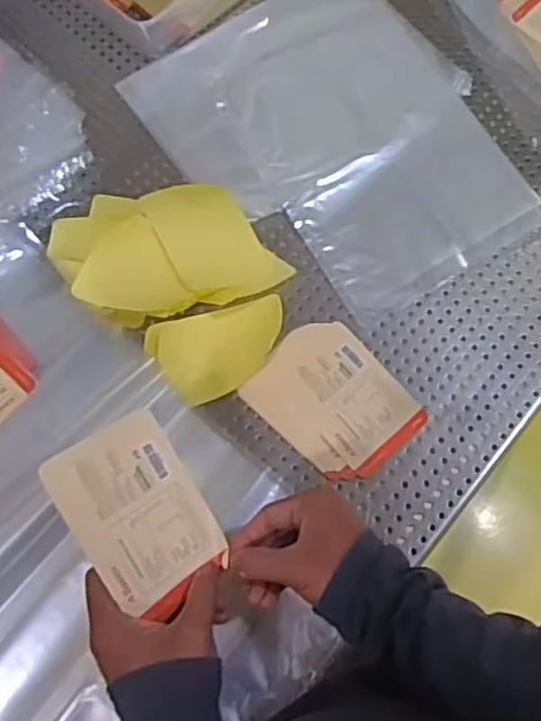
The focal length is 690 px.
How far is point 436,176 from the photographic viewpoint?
27.33 inches

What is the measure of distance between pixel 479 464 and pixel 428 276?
0.621ft

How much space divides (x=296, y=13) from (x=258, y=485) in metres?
0.531

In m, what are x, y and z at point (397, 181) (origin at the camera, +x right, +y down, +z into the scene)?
(0.133, -0.187, 0.697)

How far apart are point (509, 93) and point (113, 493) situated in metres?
0.580

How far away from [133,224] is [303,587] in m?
0.377

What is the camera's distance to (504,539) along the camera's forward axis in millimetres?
1350

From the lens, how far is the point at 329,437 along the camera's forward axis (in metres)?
0.629

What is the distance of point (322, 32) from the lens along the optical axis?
0.754 metres

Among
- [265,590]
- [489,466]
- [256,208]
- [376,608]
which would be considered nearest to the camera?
[376,608]

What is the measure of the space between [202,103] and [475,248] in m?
0.328

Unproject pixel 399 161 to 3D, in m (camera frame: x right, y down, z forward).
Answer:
(0.137, -0.210, 0.704)

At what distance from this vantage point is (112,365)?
2.105 feet

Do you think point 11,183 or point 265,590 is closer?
point 265,590

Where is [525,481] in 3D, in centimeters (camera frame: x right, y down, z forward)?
(52.1, 24.4, 137.4)

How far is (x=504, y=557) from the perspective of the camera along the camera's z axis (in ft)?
4.406

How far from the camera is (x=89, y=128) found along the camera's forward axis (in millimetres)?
729

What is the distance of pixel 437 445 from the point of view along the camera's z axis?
0.616m

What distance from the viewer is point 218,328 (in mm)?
665

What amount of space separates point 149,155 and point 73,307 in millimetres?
184

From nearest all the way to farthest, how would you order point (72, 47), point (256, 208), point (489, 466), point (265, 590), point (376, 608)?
1. point (376, 608)
2. point (265, 590)
3. point (489, 466)
4. point (256, 208)
5. point (72, 47)

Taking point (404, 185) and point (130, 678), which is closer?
point (130, 678)
